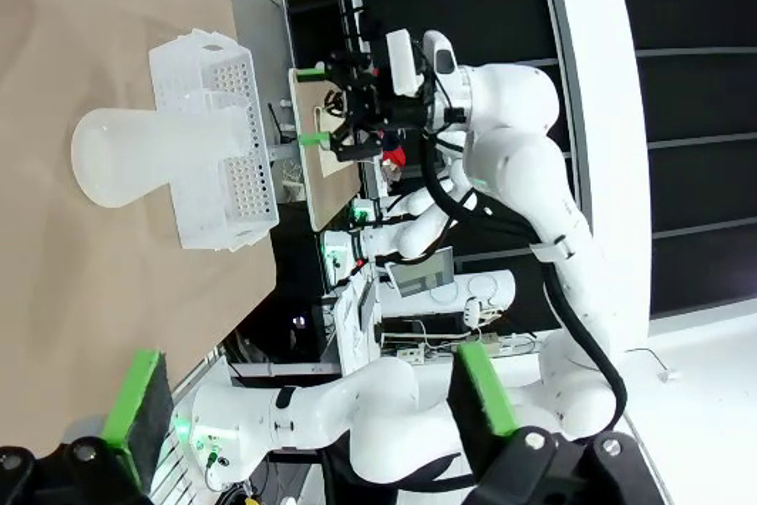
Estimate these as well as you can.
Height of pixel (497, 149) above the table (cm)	41.9
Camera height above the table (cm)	32.9
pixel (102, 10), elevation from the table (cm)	0.0
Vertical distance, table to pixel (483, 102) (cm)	41.2
